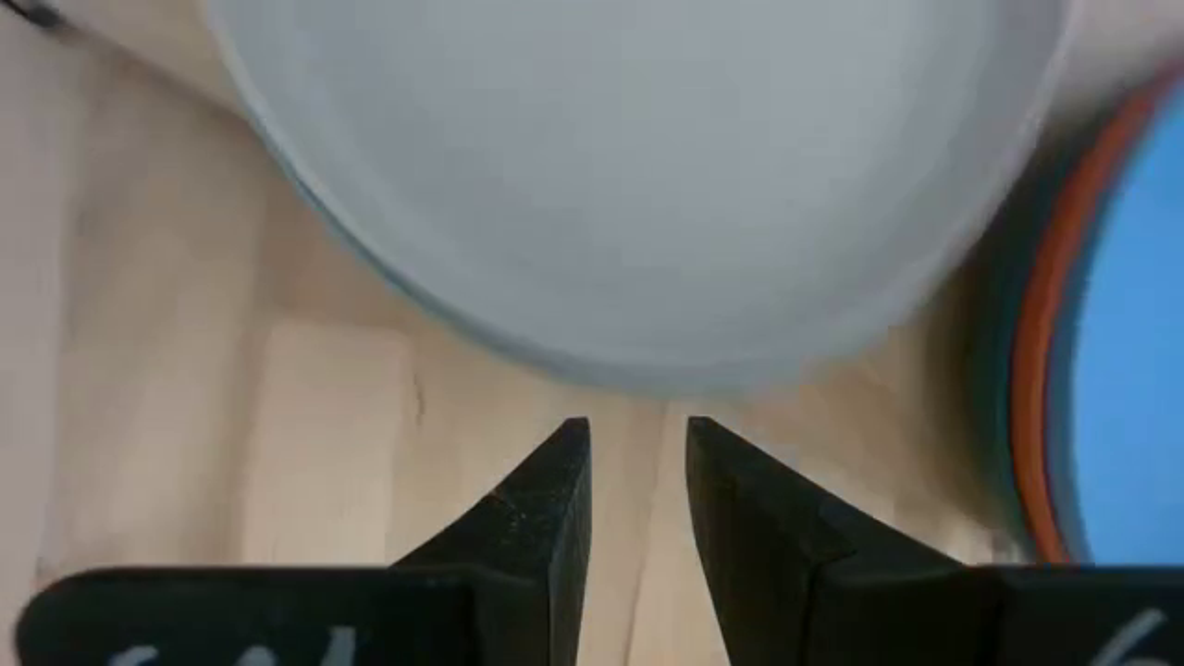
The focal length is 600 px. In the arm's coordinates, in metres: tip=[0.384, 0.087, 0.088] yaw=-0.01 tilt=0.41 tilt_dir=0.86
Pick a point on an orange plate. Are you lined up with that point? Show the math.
Orange plate: pixel (1083, 195)
Spot straight below the gripper: (545, 376)
Offset right in the image ≈ 0.131 m
Offset up in the image ≈ 0.054 m
Image right, in the arm's axes = (cos(yaw), sin(yaw)) = (cos(-0.01), sin(-0.01)) = (1.000, -0.010)
Image up, in the arm's axes = (-sin(yaw), cos(yaw)) = (0.010, 1.000)
Move = offset right × image right + offset up × image up = 0.131 × (1.000, -0.010) + 0.054 × (0.010, 1.000) = (0.132, 0.053) m
Goal = tip + move = (0.384, 0.087) + (0.132, 0.053) = (0.516, 0.140) m
Length of the move = √(0.132² + 0.053²) = 0.142 m
Lined up (within 0.02 m)? 0.142 ≥ 0.02, so no
